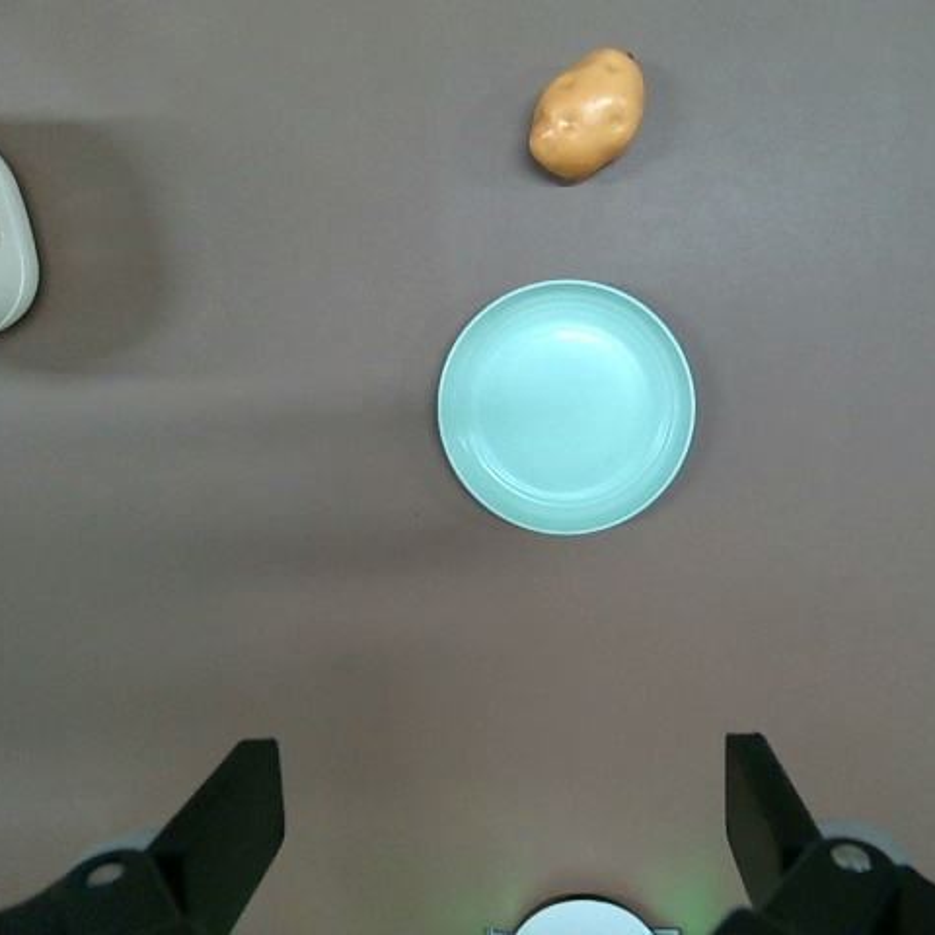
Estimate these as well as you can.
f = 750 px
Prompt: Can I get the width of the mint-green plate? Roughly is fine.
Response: 199 mm.

